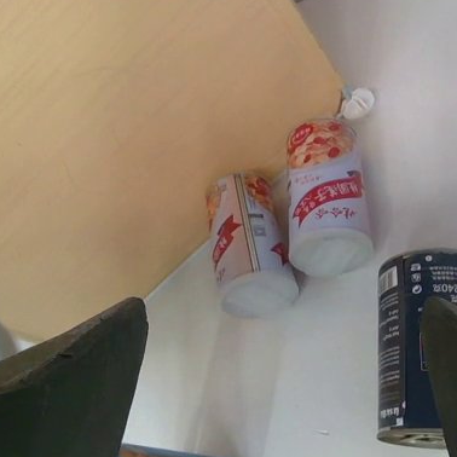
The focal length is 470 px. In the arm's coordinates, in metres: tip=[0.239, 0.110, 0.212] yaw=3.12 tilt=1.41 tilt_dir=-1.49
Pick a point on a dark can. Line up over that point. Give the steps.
Dark can: pixel (451, 275)
Spot straight below the gripper: (414, 388)
Gap right in the picture ≈ 0.028 m
Gap up in the picture ≈ 0.064 m
Picture right, in the arm's axes = (cos(yaw), sin(yaw)) = (cos(3.12), sin(3.12)) = (-1.000, 0.022)
Picture up, in the arm's axes = (-sin(yaw), cos(yaw)) = (-0.022, -1.000)
Move = gap right · picture right + gap up · picture up = 0.028 · (-1.000, 0.022) + 0.064 · (-0.022, -1.000) = (-0.029, -0.063) m
New position = tip + move = (0.239, 0.110) + (-0.029, -0.063) = (0.210, 0.047) m
Length of the move = √((-0.029)² + (-0.063)²) = 0.069 m
Already lined up (within 0.02 m)? 0.069 ≥ 0.02, so no
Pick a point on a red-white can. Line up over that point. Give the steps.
Red-white can: pixel (330, 242)
Spot straight below the gripper: (414, 388)
Gap right in the picture ≈ -0.058 m
Gap up in the picture ≈ 0.119 m
Picture right, in the arm's axes = (cos(yaw), sin(yaw)) = (cos(3.12), sin(3.12)) = (-1.000, 0.022)
Picture up, in the arm's axes = (-sin(yaw), cos(yaw)) = (-0.022, -1.000)
Move = gap right · picture right + gap up · picture up = -0.058 · (-1.000, 0.022) + 0.119 · (-0.022, -1.000) = (0.055, -0.120) m
New position = tip + move = (0.239, 0.110) + (0.055, -0.120) = (0.294, -0.010) m
Length of the move = √(0.055² + (-0.120)²) = 0.132 m
Already lined up (within 0.02 m)? 0.132 ≥ 0.02, so no
